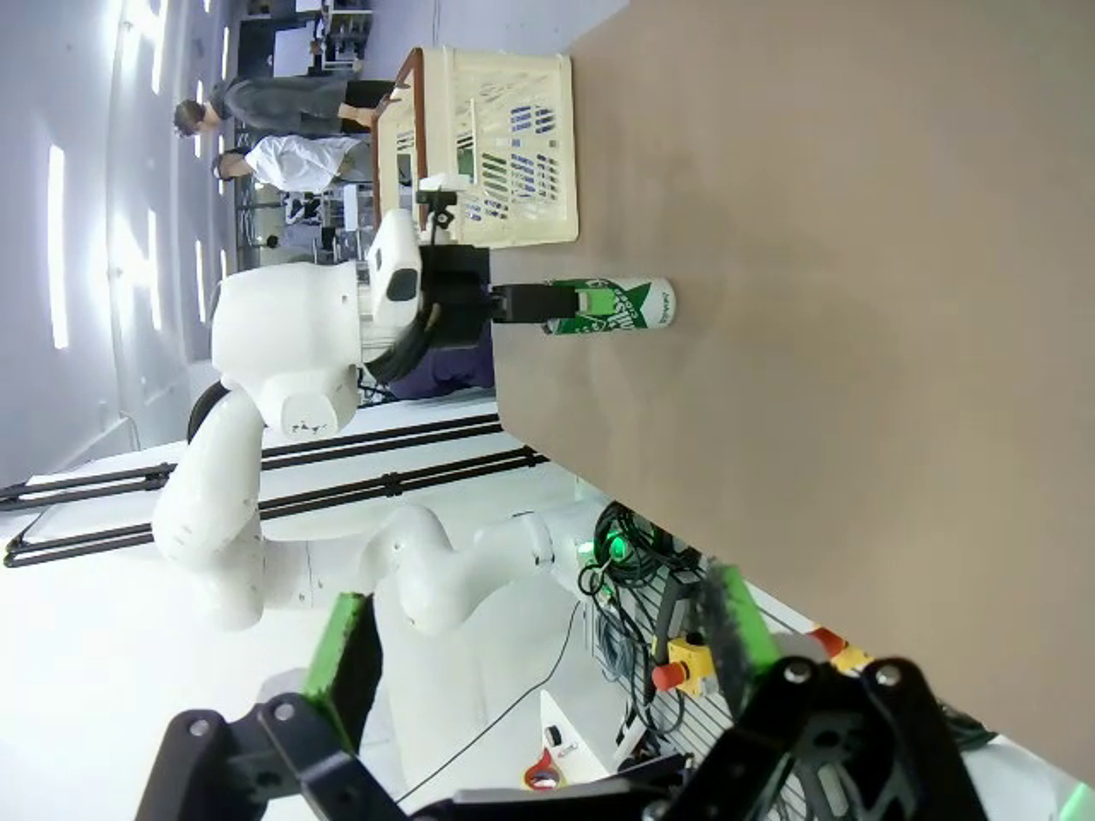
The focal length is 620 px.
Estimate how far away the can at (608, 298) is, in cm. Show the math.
Actual size ≈ 4.8 cm
Edge pixels: (607, 279), (610, 330)
Apparent size = √((610 - 607)² + (330 - 279)²) = 51 px
Distance from the camera = focal length · actual size / apparent size = 620 · 4.8 / 51 = 58.4 cm
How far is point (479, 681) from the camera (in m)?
1.702
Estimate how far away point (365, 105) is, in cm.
276.6
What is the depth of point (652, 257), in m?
0.632
